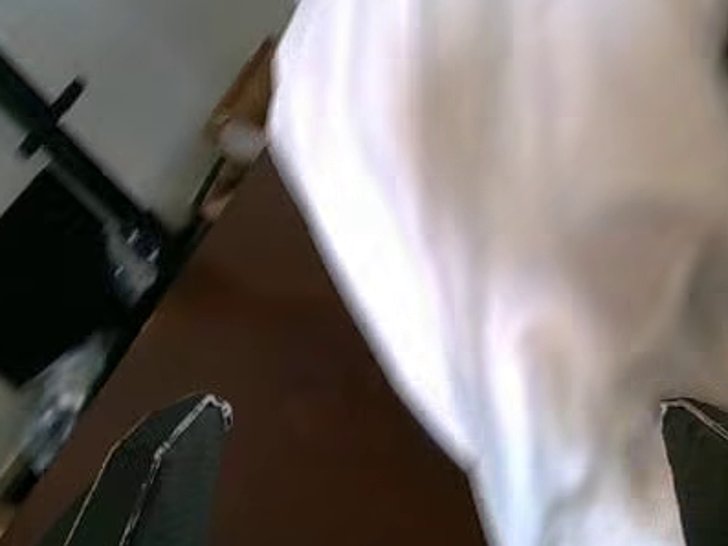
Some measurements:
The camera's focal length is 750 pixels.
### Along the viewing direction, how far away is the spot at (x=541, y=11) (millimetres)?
The camera is 167 mm from the spot at (x=541, y=11).

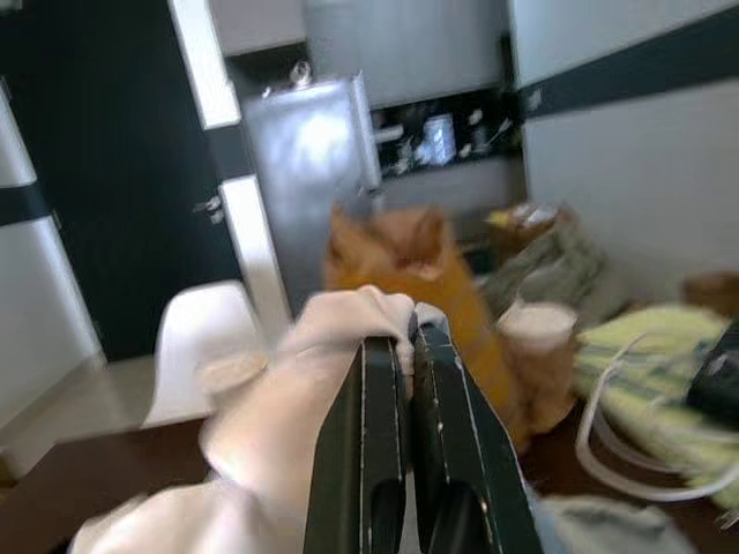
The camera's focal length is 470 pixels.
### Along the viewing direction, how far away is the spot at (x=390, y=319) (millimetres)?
The camera is 104 mm from the spot at (x=390, y=319).

